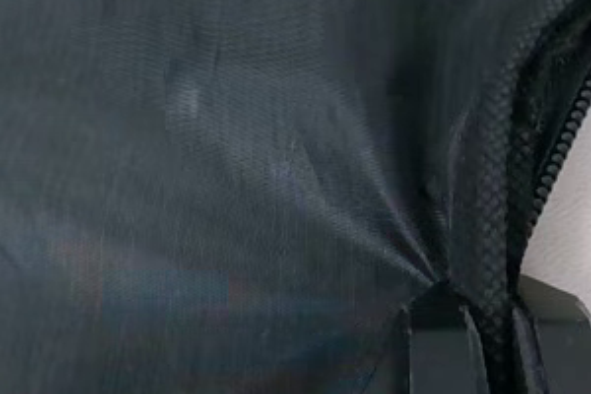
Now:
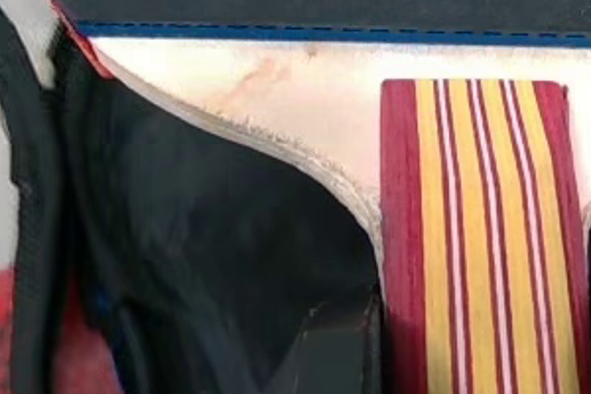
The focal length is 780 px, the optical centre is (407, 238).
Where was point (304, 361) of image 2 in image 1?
on the gripper
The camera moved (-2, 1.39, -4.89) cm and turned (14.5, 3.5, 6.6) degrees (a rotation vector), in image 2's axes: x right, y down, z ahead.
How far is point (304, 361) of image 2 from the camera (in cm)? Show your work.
Match in image 1: it moves with the camera, so can't triangulate
Estimated depth ≈ 7.2 cm
